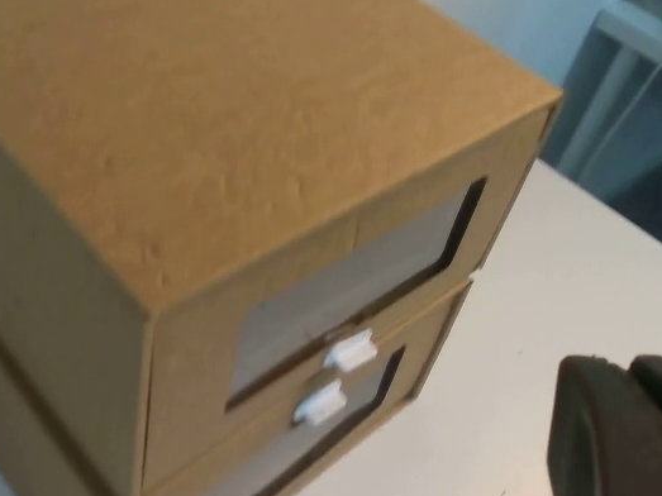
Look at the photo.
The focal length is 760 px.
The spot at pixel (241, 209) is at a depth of 8.8 inches.
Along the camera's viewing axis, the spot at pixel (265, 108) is 10.2 inches out.
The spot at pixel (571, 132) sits 57.1 inches from the camera.
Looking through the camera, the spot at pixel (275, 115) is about 10.2 inches away.
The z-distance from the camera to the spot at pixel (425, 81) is 11.5 inches.
